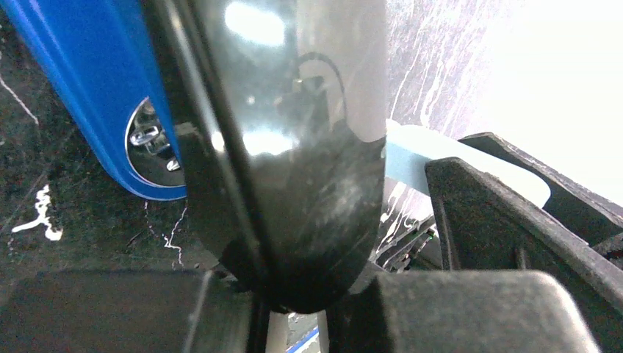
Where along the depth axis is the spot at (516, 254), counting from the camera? Somewhere near 9.5 centimeters.
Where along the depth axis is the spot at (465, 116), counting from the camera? Somewhere near 28.6 centimeters.
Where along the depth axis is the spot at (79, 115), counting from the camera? Somewhere near 6.7 centimeters.
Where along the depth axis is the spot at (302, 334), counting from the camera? Somewhere near 26.3 centimeters.
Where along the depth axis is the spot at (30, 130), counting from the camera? Somewhere near 6.3 centimeters.
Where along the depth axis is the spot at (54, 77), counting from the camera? Somewhere near 6.1 centimeters.
